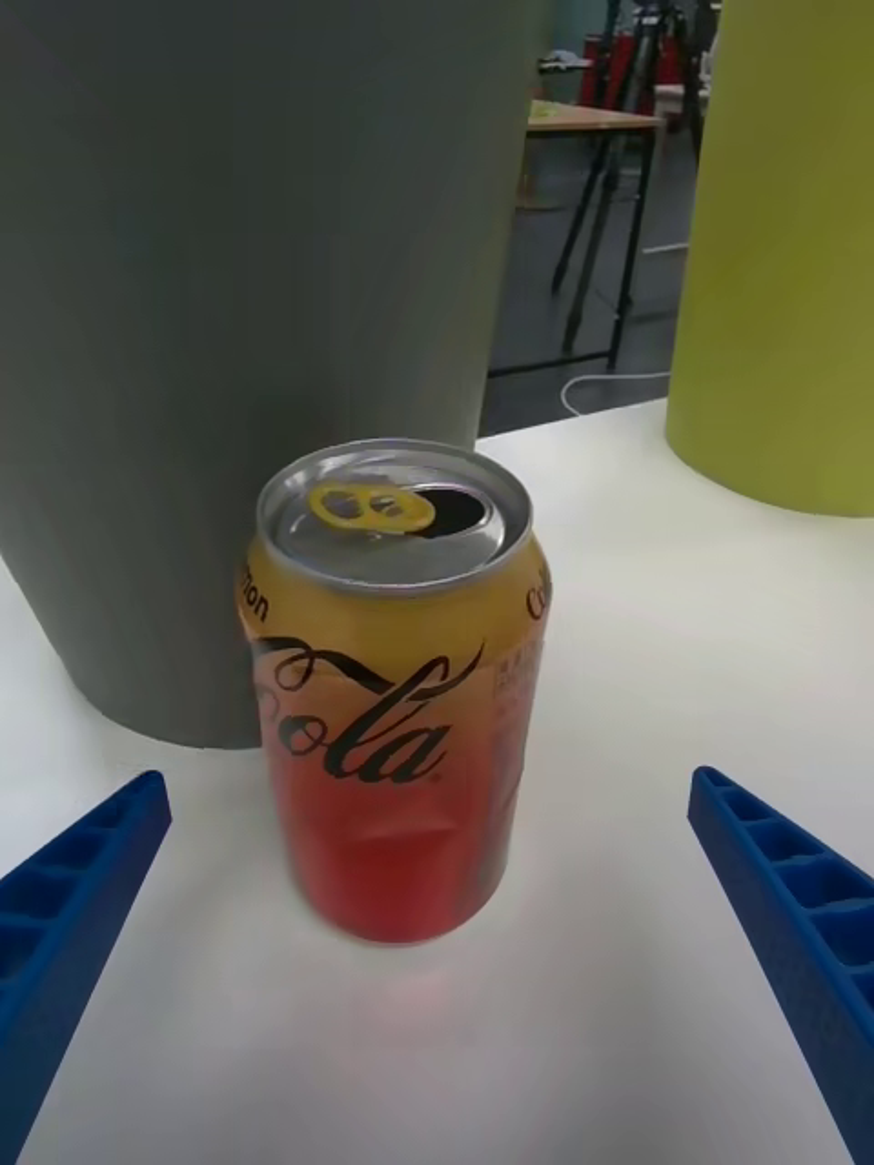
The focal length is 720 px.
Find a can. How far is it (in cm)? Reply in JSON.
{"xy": [396, 638], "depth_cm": 12.5}
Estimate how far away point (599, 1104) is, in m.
0.166
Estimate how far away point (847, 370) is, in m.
0.324
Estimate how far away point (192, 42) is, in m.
0.114
